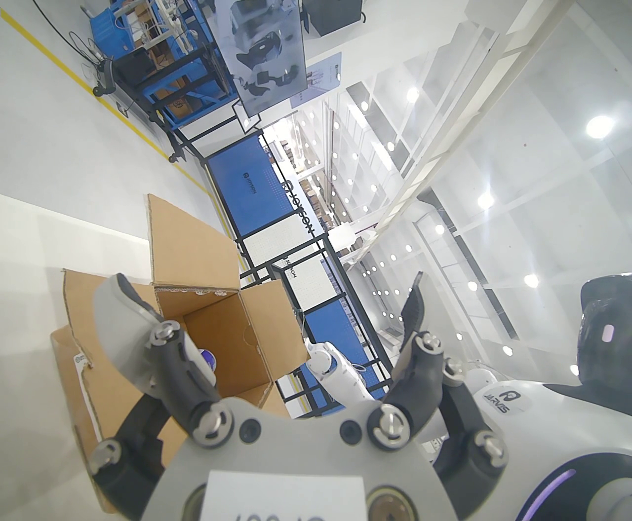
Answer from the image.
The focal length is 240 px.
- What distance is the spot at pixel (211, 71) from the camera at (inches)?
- Approximately 85.0 in.
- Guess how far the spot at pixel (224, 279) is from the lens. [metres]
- I'd say 0.470 m.
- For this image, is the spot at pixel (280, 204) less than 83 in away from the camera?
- No
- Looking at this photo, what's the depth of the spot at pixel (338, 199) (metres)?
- Depth: 6.180 m.
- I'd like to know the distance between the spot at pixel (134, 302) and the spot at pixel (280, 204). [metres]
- Around 3.496 m.
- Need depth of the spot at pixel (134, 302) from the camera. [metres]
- About 0.085 m.
